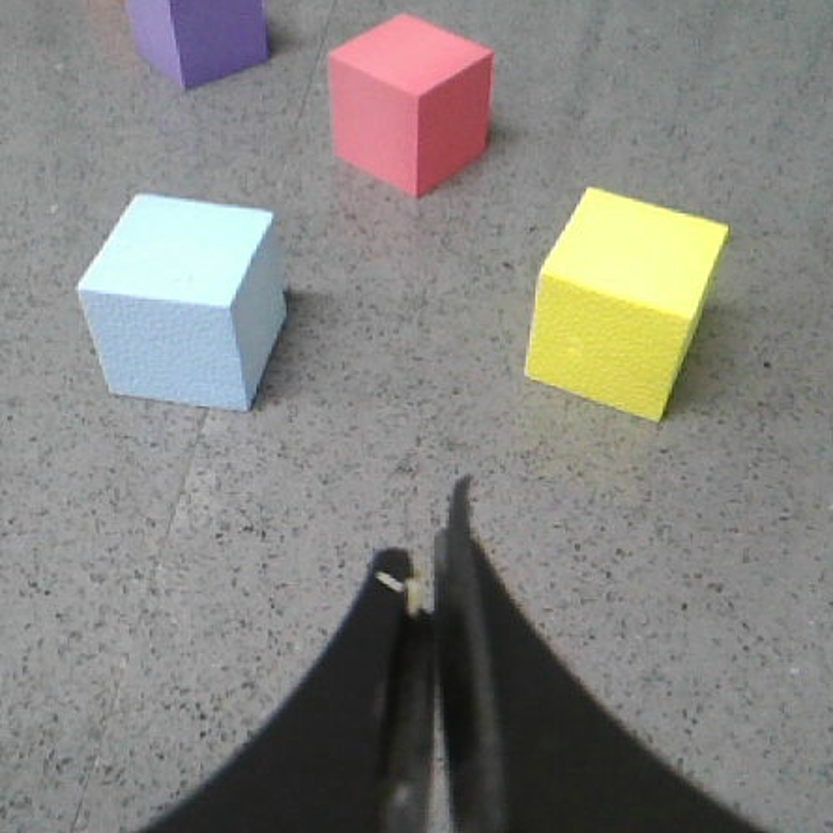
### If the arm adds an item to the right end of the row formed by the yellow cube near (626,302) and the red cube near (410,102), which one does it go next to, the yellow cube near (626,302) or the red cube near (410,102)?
the yellow cube

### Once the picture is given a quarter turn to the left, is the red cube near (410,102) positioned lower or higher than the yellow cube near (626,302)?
lower

